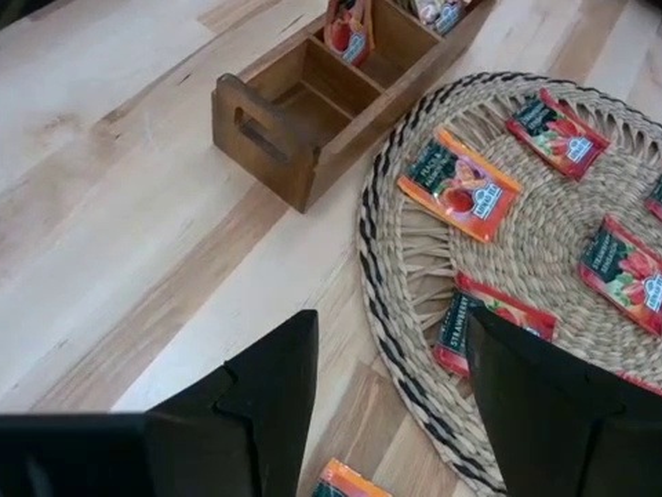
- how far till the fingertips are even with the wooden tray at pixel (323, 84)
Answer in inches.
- 9.4 in forward.
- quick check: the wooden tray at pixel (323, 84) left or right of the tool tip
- Left, I think.
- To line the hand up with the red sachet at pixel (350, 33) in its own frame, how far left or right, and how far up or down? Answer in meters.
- You'd move 0.014 m to the left and 0.094 m up.
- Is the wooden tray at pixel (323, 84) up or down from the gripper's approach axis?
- The gripper should go up.
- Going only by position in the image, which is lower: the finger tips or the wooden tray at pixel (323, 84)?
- In the image, the finger tips appear lower than the wooden tray at pixel (323, 84).
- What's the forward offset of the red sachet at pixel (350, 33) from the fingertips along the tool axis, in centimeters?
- About 25.8 cm along the axis.
